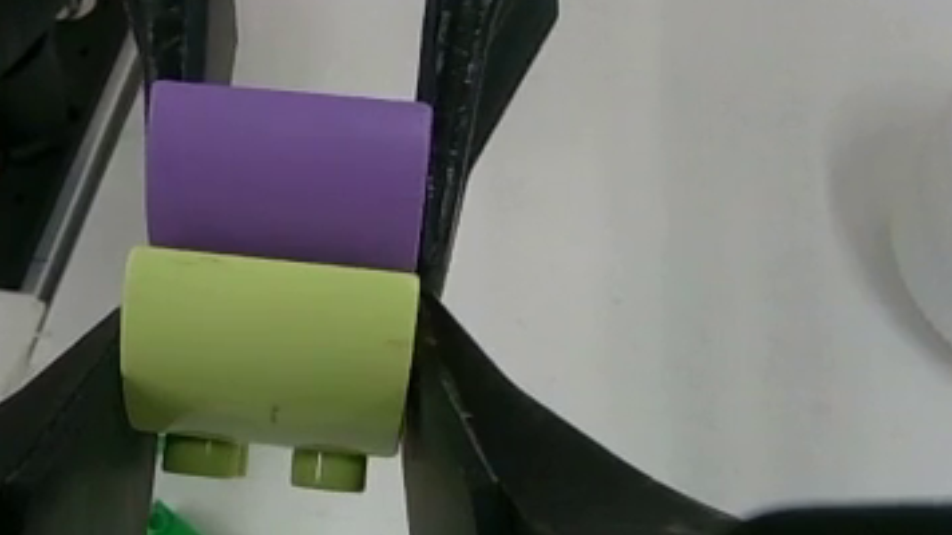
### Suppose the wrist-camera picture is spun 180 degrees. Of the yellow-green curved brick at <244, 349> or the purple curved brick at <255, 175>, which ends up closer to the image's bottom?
the purple curved brick

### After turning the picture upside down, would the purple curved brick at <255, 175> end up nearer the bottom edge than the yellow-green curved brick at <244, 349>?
yes

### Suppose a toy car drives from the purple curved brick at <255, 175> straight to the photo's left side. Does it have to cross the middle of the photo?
no

